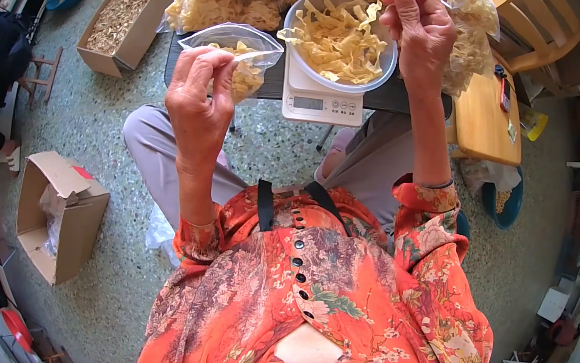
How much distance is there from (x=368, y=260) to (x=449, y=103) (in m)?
0.41

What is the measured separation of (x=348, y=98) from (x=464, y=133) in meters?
0.41

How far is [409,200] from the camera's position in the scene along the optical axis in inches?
12.64

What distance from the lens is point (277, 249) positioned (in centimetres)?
31.0

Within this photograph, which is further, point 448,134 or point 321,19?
point 448,134

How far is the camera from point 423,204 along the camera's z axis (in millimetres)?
300

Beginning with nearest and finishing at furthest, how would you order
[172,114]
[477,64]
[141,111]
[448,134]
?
1. [172,114]
2. [477,64]
3. [141,111]
4. [448,134]

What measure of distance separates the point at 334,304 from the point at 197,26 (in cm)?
42.0

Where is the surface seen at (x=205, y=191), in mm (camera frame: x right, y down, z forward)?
(-100, 13, 270)

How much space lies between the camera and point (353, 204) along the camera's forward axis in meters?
0.48

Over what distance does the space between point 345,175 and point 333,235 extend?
0.20m

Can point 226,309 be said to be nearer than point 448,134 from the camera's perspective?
Yes

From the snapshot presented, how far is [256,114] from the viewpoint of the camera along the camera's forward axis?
867mm

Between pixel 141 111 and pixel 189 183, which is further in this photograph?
pixel 141 111

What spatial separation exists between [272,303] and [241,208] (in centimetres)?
26.3

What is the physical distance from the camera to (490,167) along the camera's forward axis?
2.688 feet

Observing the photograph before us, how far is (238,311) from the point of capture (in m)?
0.23

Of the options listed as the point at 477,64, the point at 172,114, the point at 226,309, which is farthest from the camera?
the point at 477,64

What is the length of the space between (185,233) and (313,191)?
1.043ft

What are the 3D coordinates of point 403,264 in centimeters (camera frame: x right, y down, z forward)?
(16.2, 12.1, 29.8)

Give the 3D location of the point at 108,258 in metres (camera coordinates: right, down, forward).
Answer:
(-0.897, 0.391, 0.870)

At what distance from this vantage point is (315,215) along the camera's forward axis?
16.18 inches

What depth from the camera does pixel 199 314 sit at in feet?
0.72
